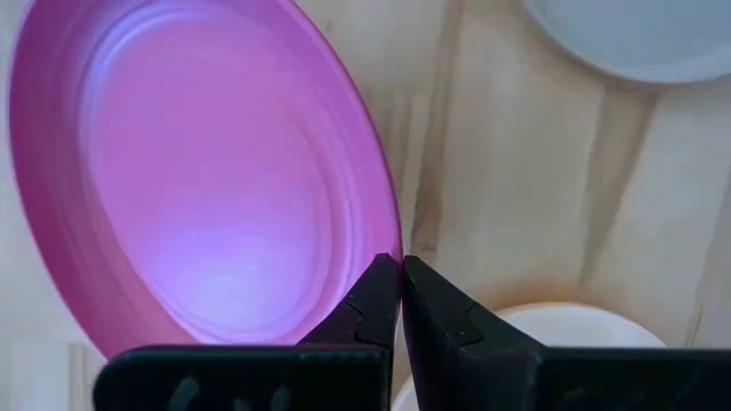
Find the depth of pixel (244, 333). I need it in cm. Its depth is about 15.4 cm.
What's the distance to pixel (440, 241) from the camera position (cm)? Pixel (440, 241) sits about 21.0 cm away.
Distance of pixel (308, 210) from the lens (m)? 0.135 m from the camera.
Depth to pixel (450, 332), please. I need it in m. It's about 0.064 m away.
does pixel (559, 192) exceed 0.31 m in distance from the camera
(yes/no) no
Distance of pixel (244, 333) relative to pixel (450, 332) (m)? Looks like 0.116 m.
